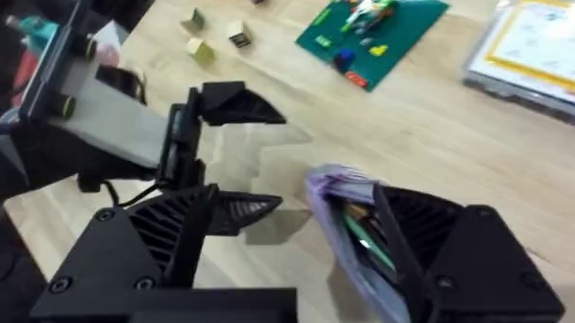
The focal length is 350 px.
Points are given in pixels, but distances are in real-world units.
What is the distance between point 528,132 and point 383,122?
156 mm

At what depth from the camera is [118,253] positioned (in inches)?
4.81

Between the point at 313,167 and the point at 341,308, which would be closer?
the point at 341,308

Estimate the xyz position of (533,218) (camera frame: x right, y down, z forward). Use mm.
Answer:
(244, 57, 339)

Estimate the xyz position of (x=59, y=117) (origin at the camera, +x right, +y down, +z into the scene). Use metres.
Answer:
(-0.186, -0.036, 0.284)

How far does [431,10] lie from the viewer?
46.2 centimetres

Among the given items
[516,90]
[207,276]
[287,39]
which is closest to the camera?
[516,90]

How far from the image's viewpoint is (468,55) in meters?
0.42

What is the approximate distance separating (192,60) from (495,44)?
1.591 feet

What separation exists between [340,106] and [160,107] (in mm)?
341

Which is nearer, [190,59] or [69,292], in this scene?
[69,292]

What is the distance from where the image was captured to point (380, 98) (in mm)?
453

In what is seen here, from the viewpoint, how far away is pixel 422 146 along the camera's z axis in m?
0.41

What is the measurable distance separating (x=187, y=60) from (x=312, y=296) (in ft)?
1.55

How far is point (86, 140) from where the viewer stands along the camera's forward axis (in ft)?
1.02

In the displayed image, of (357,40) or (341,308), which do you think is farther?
(357,40)

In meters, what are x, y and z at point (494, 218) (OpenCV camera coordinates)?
(0.081, 0.022, 0.133)

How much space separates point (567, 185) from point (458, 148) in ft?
0.35

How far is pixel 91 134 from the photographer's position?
0.992 ft

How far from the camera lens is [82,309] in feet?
0.33

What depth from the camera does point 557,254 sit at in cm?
32.2

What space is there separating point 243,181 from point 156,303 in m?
0.40

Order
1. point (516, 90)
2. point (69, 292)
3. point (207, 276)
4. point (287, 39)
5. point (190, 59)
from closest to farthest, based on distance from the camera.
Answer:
point (69, 292) < point (516, 90) < point (207, 276) < point (287, 39) < point (190, 59)
